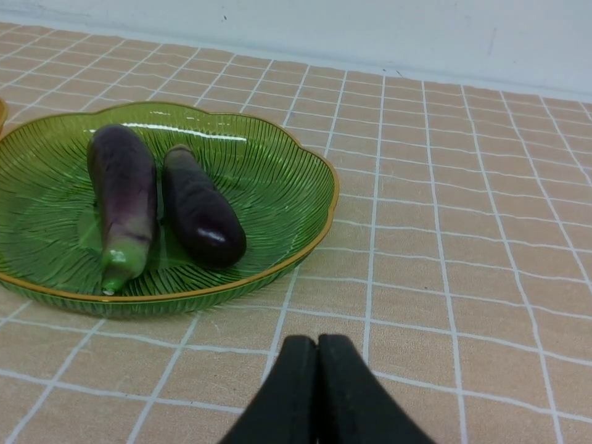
Estimate depth: the green plate seen at (274, 160). Answer in millimetres. 452
So how far away from us is the spot at pixel (439, 300) in this picture? Answer in millimetres. 353
How far away does the spot at pixel (523, 199) sit from the point where this was shot? Answer in millimetres. 478
